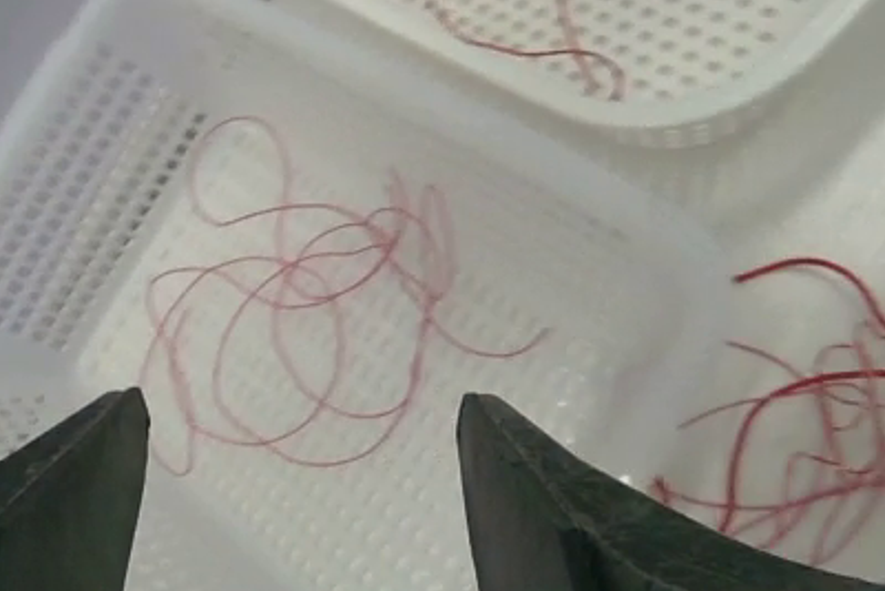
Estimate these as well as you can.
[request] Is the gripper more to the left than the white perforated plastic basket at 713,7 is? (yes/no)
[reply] Yes.
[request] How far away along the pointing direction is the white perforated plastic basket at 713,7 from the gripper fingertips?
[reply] 28 centimeters ahead.
